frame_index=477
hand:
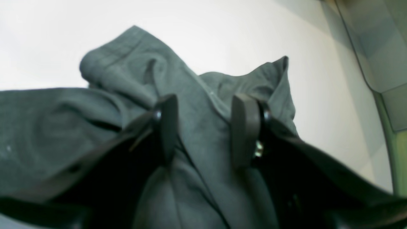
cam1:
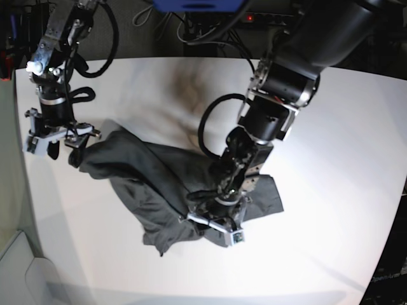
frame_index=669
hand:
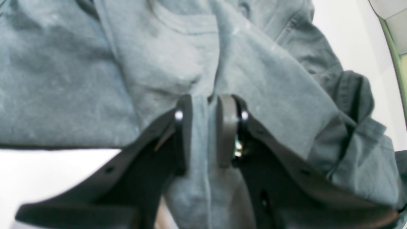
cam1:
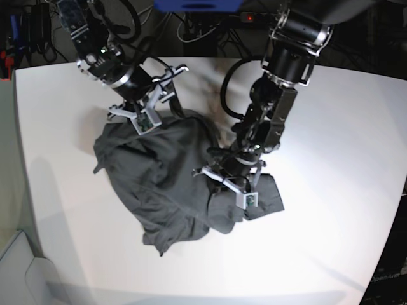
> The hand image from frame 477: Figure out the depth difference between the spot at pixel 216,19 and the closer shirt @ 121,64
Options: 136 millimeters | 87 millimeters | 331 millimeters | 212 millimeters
87 millimeters
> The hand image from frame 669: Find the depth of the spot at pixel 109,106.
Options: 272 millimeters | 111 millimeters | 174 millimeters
111 millimeters
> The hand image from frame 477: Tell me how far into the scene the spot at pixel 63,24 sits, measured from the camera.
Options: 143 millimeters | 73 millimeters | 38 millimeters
143 millimeters
